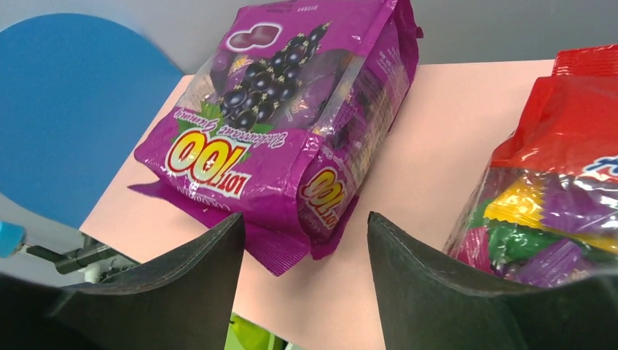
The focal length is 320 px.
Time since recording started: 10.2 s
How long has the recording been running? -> 10.2 s
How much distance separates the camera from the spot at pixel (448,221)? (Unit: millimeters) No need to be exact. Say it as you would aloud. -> One hundred sixty-four millimetres.
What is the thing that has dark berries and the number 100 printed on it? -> A packaged snack bag
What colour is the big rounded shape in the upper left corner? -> Blue
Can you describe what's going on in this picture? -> A purple bag printed with dark berries lies on a pale pinkish surface, with part of a red-topped bag of colourful pieces to its right. Two dark gripper fingers reach in from the bottom, and a large blue rounded shape is at the upper left.
